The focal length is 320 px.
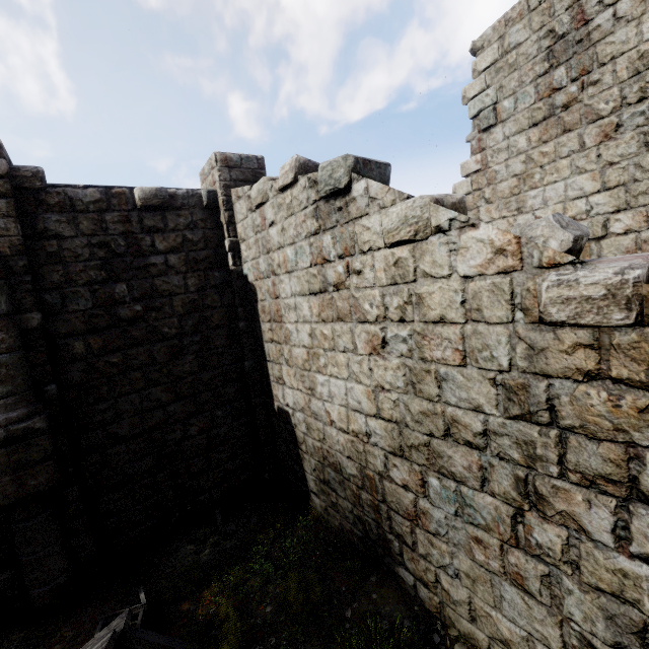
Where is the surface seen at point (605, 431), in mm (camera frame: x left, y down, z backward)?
(-2246, 854, -2590)

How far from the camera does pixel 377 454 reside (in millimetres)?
4895

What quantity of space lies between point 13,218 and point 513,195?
9.93 m

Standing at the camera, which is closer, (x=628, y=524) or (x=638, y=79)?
(x=628, y=524)

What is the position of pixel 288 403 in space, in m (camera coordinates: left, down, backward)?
(0.79, 1.72, -7.12)

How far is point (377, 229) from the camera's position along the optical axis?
413 centimetres

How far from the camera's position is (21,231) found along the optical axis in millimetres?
5836

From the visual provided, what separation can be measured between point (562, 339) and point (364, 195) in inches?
109

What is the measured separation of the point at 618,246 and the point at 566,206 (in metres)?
1.23

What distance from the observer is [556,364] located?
110 inches

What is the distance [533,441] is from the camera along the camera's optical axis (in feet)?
10.00

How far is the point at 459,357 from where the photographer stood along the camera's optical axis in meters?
3.51

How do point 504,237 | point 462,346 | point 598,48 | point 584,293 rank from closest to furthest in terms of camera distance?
point 584,293, point 504,237, point 462,346, point 598,48

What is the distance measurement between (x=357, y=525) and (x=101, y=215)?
25.6 ft

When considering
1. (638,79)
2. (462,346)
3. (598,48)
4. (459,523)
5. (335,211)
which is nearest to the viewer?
(462,346)

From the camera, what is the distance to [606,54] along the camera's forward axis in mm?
5543

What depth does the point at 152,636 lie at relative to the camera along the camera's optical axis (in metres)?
4.43

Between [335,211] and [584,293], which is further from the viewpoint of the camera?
[335,211]

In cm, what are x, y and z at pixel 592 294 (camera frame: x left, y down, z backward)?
(-203, -23, -246)

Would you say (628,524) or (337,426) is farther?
(337,426)

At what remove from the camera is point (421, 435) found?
4.14 meters

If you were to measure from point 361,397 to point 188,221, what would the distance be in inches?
225

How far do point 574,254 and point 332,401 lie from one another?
401 cm
